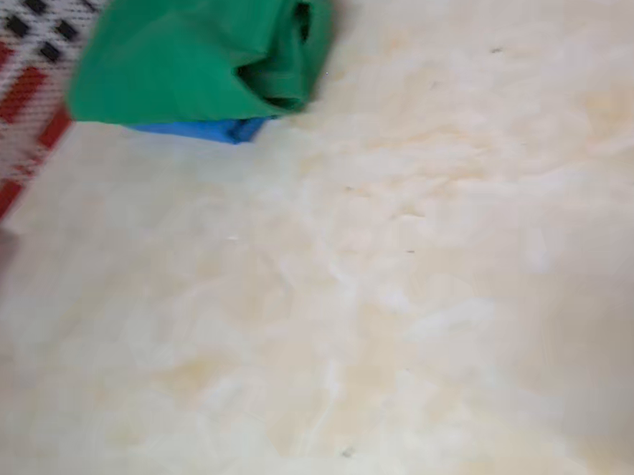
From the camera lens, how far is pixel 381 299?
0.293 metres

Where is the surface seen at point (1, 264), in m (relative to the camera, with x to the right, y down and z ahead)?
(-0.286, 0.029, 0.568)

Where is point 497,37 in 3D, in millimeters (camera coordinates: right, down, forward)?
(130, -135, 337)

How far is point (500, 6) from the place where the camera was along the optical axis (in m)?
0.350

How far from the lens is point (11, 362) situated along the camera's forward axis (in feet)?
1.573

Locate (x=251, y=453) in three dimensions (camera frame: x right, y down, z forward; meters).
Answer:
(-0.035, 0.120, 0.298)

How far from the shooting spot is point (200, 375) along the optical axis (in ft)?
1.150

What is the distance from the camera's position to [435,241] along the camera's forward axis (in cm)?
28.9

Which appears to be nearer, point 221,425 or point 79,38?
point 221,425

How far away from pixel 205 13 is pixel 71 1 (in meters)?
0.334

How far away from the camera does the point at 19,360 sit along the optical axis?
0.476 m

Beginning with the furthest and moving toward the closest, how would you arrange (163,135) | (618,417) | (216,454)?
(163,135) > (216,454) > (618,417)

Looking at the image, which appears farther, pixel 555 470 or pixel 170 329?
pixel 170 329

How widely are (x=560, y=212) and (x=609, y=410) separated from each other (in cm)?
10.6

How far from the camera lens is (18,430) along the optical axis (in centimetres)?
43.2

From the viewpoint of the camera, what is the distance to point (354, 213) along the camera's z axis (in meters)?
0.337

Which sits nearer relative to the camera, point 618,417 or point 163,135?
point 618,417

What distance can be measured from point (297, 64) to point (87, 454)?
0.301m

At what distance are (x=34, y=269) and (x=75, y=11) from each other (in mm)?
319

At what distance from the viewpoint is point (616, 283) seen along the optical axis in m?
0.212

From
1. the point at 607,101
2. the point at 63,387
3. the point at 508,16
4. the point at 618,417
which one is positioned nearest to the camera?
the point at 618,417

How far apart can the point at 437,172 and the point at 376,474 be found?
17.7 centimetres

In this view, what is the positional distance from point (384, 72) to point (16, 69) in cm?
46.5
